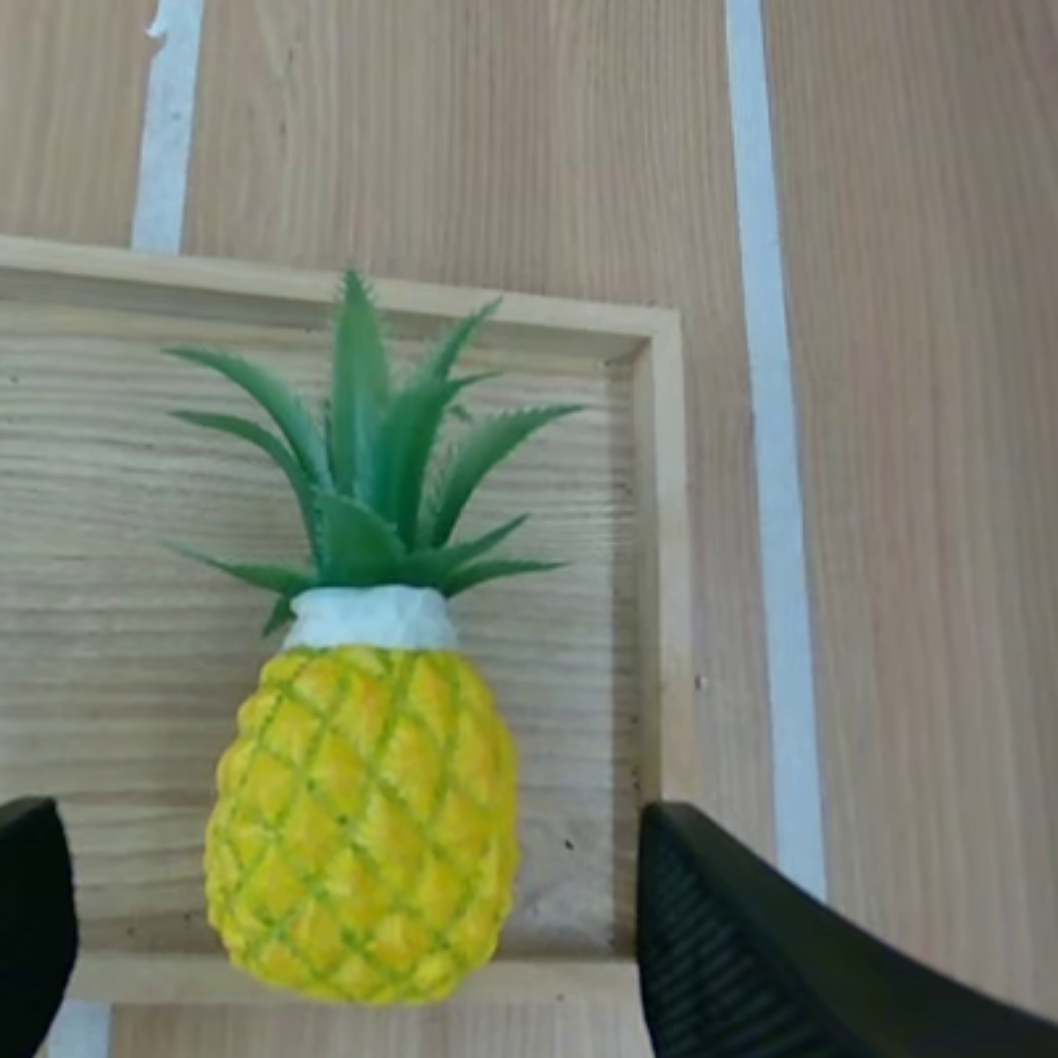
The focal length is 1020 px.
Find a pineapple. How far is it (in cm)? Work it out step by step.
Location: (361, 832)
Edge pixels: (368, 292), (387, 1000)
Size in the image = sqrt((387 - 368)**2 + (1000 - 292)**2) = 708 px
True size ~ 12.4 cm
Depth = focal length * true size / size in the image = 1020 * 12.4 / 708 = 17.9 cm
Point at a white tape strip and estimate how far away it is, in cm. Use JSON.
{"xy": [798, 827], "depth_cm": 24.8}
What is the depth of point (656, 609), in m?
0.233
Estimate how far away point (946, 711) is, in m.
0.262
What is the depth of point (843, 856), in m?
0.249
